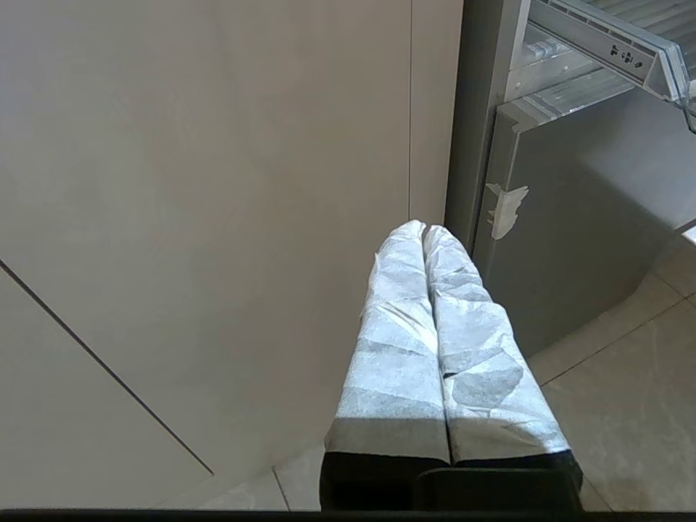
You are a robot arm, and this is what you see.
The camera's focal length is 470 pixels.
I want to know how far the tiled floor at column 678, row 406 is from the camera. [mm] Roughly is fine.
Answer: about 1131 millimetres
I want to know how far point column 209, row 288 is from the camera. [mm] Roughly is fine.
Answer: about 610 millimetres
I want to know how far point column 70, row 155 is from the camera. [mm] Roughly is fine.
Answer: about 420 millimetres
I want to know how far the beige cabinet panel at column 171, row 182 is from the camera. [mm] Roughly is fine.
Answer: about 482 millimetres
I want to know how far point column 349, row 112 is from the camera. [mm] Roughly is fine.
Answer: about 525 millimetres
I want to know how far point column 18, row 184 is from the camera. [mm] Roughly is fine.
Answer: about 417 millimetres
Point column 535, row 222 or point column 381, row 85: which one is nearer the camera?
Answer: point column 381, row 85
